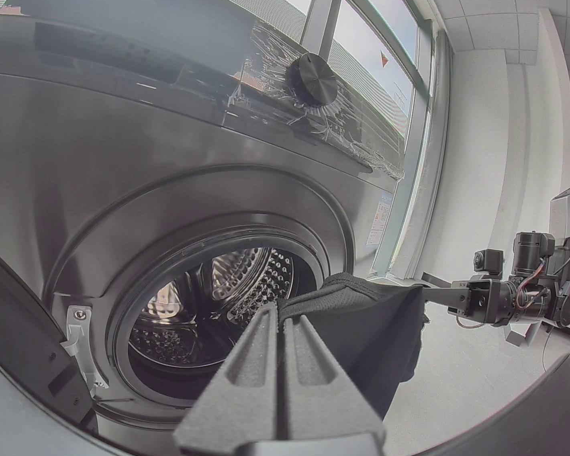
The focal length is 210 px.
camera distance point 442,189 minus point 367,209 (centimeters) = 156.2
estimated depth of point 107,131 (centimeters) = 10.6
closer one (point 228,204, point 404,78) = point 228,204
point 360,103 distance to camera (centimeters) = 25.8
point 233,180 distance from viewpoint (centimeters) = 18.5
spatial distance point 360,103 to point 404,78 (centimeters) = 200.3
